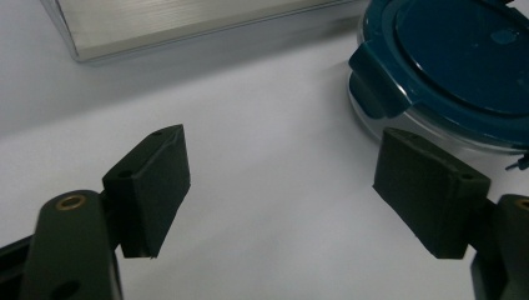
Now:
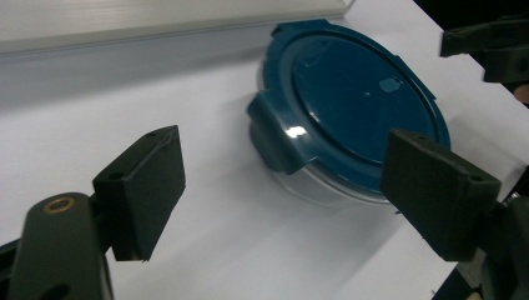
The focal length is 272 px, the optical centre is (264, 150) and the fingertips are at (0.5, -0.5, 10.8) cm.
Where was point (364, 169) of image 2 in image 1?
[474, 115]
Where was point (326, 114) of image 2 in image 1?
[430, 63]
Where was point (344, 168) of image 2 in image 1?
[452, 111]
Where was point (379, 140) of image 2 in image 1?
[492, 90]
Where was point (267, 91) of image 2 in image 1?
[369, 42]
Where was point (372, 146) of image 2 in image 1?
[483, 95]
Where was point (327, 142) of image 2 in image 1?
[431, 89]
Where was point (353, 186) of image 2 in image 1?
[461, 130]
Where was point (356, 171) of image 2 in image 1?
[465, 115]
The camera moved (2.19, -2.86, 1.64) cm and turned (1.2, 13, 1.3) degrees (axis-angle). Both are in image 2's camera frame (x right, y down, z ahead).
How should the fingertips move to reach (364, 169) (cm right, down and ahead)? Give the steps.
Same point in image 1: (474, 115)
Lens distortion: small
Corrected for the turn = (474, 115) rotated by (-1.2, -13, -1.3) degrees = (388, 121)
Disparity in y = 121 - 169 = -48 px
Pixels from centre = 121 - 150 = -29 px
Depth = (focal length × move down - pixels from centre × move ahead) / disparity = (272 × (-2.86) - (-29) × 1.64) / (-48) = (-777.92 - (-47.56)) / (-48) = -730.36 / (-48) = 15.2 cm
Right of the camera = (x - centre x) × depth / focal length = (364 - 264) × 15.2 / 272 = 5.6 cm
Down from the camera = (y - centre y) × depth / focal length = (169 - 150) × 15.2 / 272 = 1.1 cm
Offset = (right, down, depth) - fingertips = (5.6, 1.1, 15.2) - (0.5, -0.5, 10.8) = (5.1, 1.6, 4.4) cm
Between the fingers? no
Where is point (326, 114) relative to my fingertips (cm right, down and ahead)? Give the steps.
Same point in image 1: (430, 63)
Lens distortion: small
Corrected for the turn = (430, 63) rotated by (-1.2, -13, -1.3) degrees = (352, 75)
Disparity in y = 75 - 114 = -39 px
Pixels from centre = 75 - 150 = -75 px
Depth = (focal length × move down - pixels from centre × move ahead) / disparity = (272 × (-2.86) - (-75) × 1.64) / (-39) = (-777.92 - (-123)) / (-39) = -654.92 / (-39) = 16.8 cm
Right of the camera = (x - centre x) × depth / focal length = (326 - 264) × 16.8 / 272 = 3.8 cm
Down from the camera = (y - centre y) × depth / focal length = (114 - 150) × 16.8 / 272 = -2.2 cm
Offset = (right, down, depth) - fingertips = (3.8, -2.2, 16.8) - (0.5, -0.5, 10.8) = (3.3, -1.7, 6.0) cm
Between the fingers? no
